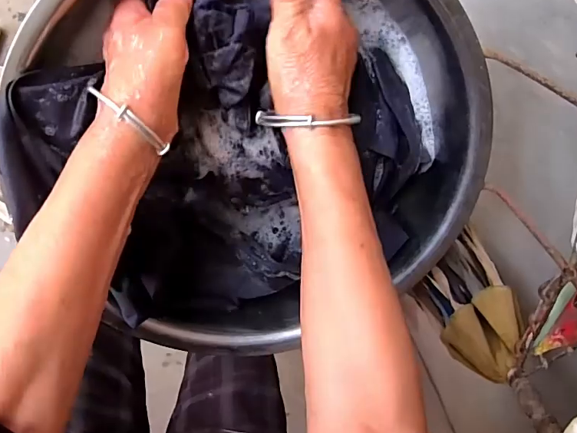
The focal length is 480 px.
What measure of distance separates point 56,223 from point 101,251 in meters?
0.031

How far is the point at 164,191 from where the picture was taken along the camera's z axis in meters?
0.354

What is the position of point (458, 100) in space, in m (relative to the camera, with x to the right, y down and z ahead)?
(0.134, -0.089, 0.345)

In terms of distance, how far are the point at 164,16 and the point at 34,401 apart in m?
0.236

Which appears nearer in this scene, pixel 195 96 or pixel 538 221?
pixel 195 96

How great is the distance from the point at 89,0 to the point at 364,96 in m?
0.212

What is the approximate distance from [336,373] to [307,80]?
179 mm

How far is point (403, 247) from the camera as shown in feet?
1.358

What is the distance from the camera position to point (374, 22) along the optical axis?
14.08 inches

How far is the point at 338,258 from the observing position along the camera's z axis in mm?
285

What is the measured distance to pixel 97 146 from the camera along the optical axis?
0.244 meters

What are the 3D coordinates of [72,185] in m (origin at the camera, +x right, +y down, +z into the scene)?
(-0.116, -0.018, 0.238)

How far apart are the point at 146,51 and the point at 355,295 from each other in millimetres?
187

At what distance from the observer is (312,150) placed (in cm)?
28.3

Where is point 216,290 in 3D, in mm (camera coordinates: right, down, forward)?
(-63, 66, 415)

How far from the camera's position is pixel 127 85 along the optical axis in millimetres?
245

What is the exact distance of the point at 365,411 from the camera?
27.5cm

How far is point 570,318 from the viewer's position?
14.13 inches

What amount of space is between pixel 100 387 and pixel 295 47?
486 mm
